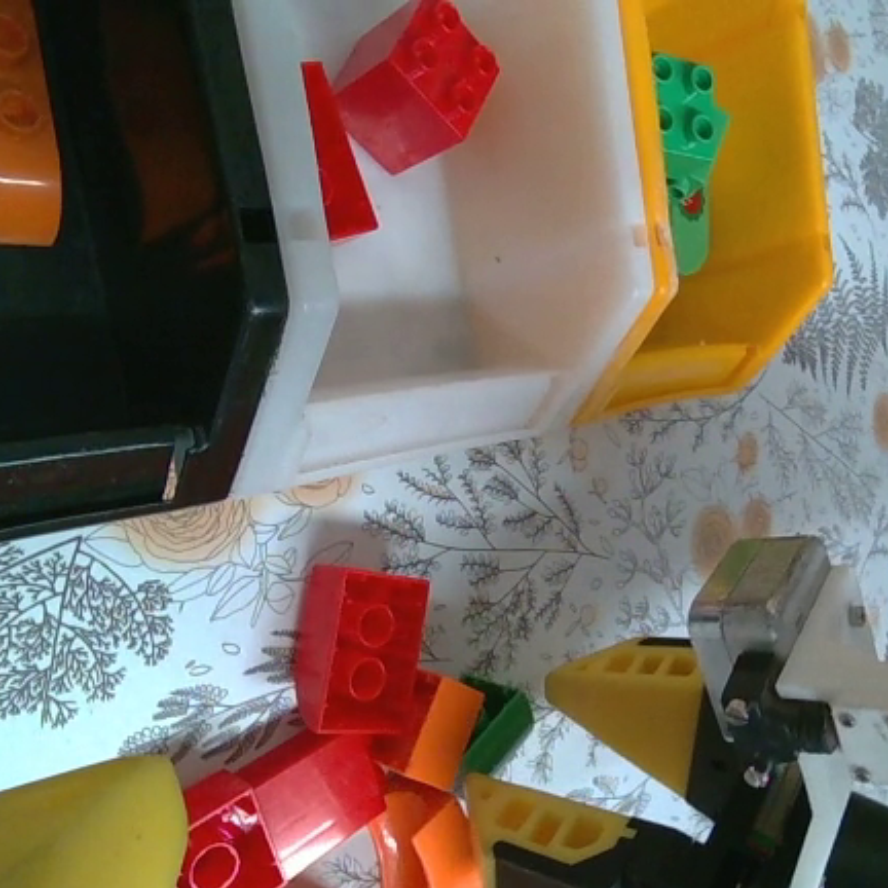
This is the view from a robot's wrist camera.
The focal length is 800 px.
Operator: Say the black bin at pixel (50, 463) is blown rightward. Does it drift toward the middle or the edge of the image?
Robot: the middle
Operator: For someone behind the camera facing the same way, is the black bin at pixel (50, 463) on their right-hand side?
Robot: no
